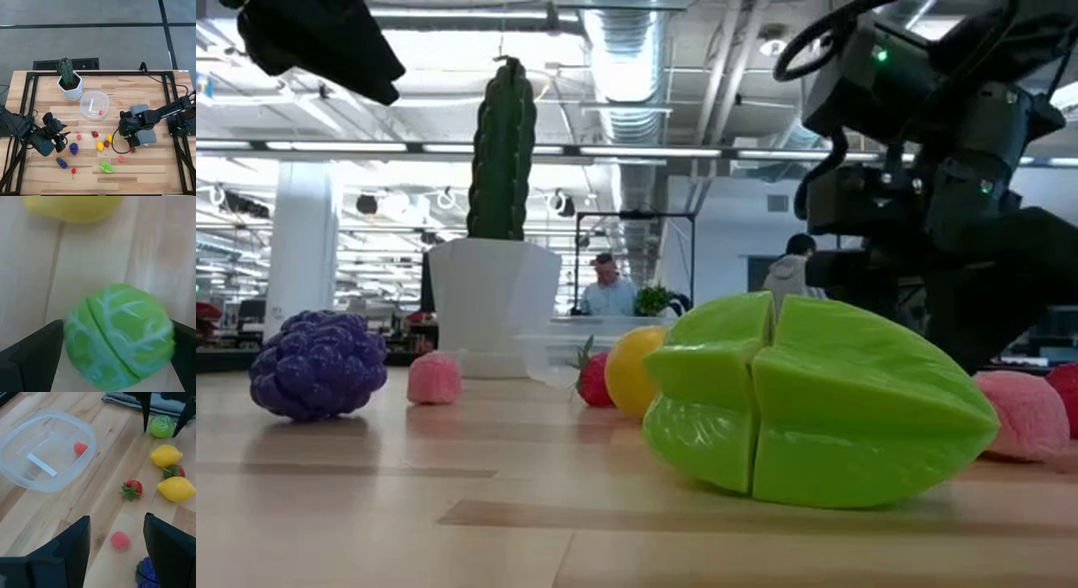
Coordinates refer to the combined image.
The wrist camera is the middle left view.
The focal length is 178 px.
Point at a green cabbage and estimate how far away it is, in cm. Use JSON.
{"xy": [120, 336], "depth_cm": 7.2}
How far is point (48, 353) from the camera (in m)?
0.08
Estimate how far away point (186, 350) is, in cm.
8.1
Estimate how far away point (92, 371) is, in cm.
7.9
